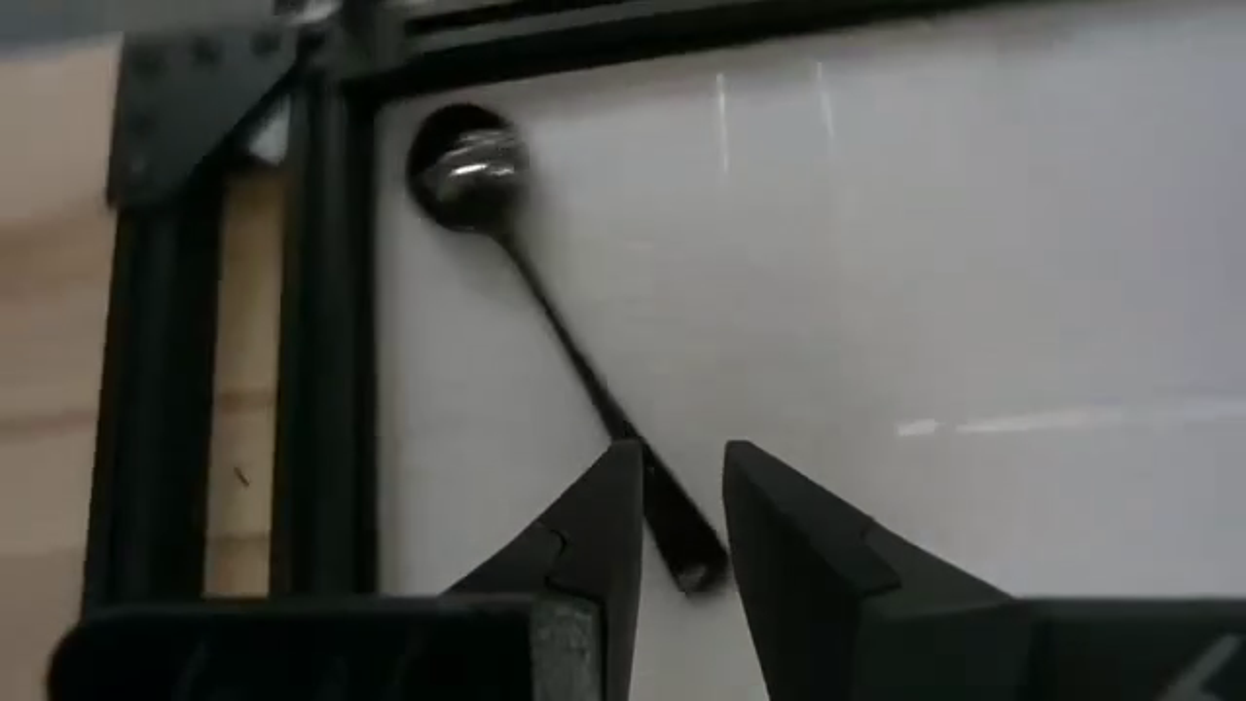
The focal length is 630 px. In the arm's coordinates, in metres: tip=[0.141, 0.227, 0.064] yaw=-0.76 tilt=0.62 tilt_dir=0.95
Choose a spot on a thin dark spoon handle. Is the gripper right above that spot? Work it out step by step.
Thin dark spoon handle: at (690, 546)
Where the gripper would land: (691, 488)
Gap right in the picture ≈ -0.001 m
Gap up in the picture ≈ -0.015 m
Picture right, in the arm's axes = (cos(yaw), sin(yaw)) = (cos(-0.76), sin(-0.76)) = (0.725, -0.689)
Picture up, in the arm's axes = (-sin(yaw), cos(yaw)) = (0.689, 0.725)
Move = gap right × picture right + gap up × picture up = -0.001 × (0.725, -0.689) + (-0.015) × (0.689, 0.725) = (-0.011, -0.010) m
New position = tip + move = (0.141, 0.227) + (-0.011, -0.010) = (0.130, 0.217) m
Distance to move = √((-0.011)² + (-0.010)²) = 0.015 m
Lined up (within 0.02 m)? 0.015 < 0.02, so yes
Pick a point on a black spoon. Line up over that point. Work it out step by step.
Black spoon: at (464, 158)
Where the gripper would land: (691, 488)
Gap right in the picture ≈ -0.069 m
Gap up in the picture ≈ 0.103 m
Picture right, in the arm's axes = (cos(yaw), sin(yaw)) = (cos(-0.76), sin(-0.76)) = (0.725, -0.689)
Picture up, in the arm's axes = (-sin(yaw), cos(yaw)) = (0.689, 0.725)
Move = gap right × picture right + gap up × picture up = -0.069 × (0.725, -0.689) + 0.103 × (0.689, 0.725) = (0.021, 0.122) m
New position = tip + move = (0.141, 0.227) + (0.021, 0.122) = (0.162, 0.349) m
Distance to move = √(0.021² + 0.122²) = 0.124 m
Lined up to begin with (within 0.02 m)? 0.124 ≥ 0.02, so no
